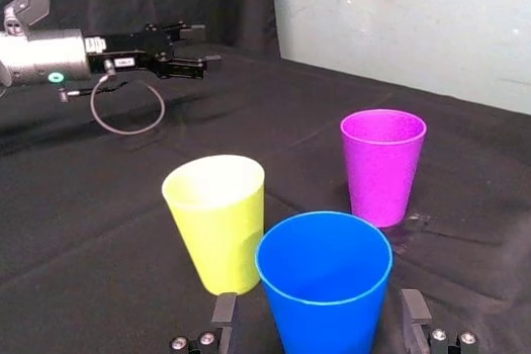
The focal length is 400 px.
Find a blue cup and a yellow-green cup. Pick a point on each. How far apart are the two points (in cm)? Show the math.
Blue cup: pixel (326, 289), depth ≈ 22.8 cm
Yellow-green cup: pixel (216, 222), depth ≈ 22.7 cm
Offset across the image ≈ 7.3 cm
Depth offset = 22.8 - 22.7 = 0.1 cm
Total distance = sqrt(offset across the image^2 + depth offset^2) = sqrt(7.3^2 + 0.1^2) = 7.3 cm
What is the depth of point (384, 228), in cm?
32.5
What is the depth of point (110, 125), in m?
0.549
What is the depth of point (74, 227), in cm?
35.3
